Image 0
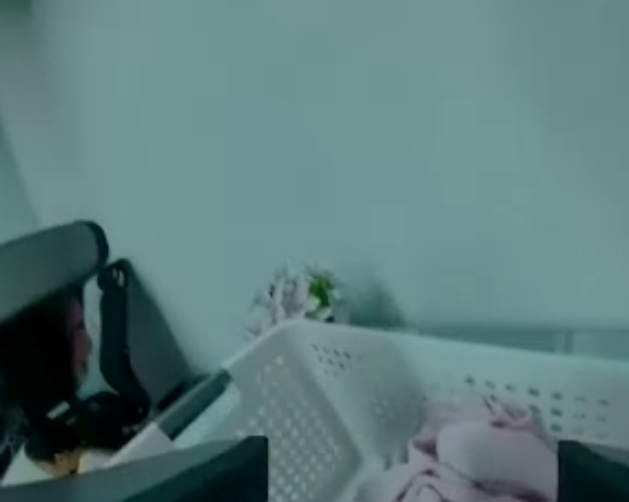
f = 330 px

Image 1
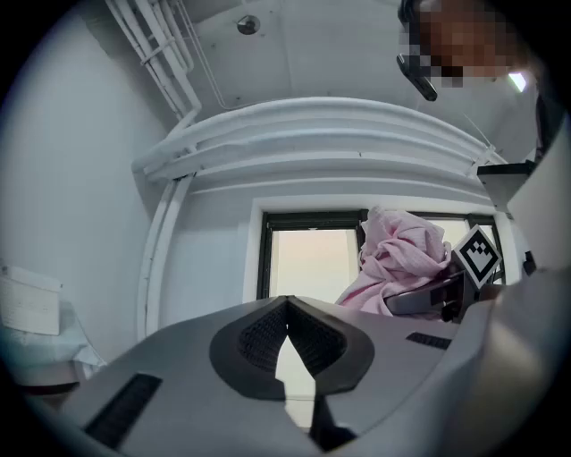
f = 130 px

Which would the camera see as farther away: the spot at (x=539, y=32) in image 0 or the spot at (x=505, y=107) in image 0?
spot at (x=505, y=107) in image 0
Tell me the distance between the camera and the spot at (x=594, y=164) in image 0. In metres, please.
0.328
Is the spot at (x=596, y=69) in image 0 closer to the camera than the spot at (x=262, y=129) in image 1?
yes
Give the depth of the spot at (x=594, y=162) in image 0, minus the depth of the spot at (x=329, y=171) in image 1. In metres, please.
-0.712
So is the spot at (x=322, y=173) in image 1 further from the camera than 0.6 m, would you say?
yes
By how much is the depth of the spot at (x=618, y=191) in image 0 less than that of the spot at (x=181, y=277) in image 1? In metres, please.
0.556
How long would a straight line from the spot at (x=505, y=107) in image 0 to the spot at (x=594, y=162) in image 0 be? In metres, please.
0.141
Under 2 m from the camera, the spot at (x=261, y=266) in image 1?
yes
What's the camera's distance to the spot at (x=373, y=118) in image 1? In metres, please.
0.554
